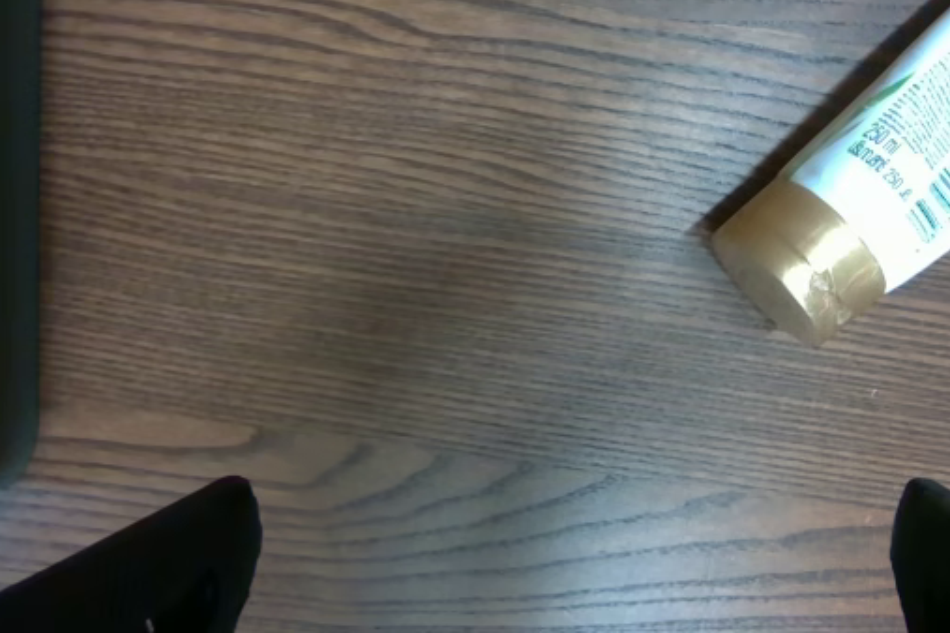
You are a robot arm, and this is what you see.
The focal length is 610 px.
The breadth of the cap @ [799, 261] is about 44 mm.
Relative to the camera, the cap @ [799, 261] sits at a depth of 171 mm.
